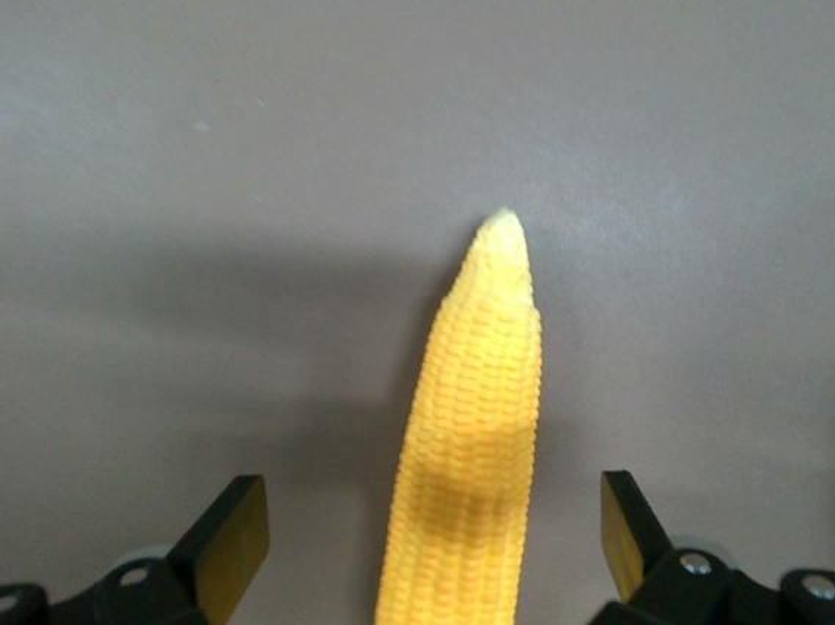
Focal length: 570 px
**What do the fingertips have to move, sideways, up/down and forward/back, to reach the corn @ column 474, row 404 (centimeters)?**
right: 1.1, up: 1.8, forward: 1.5

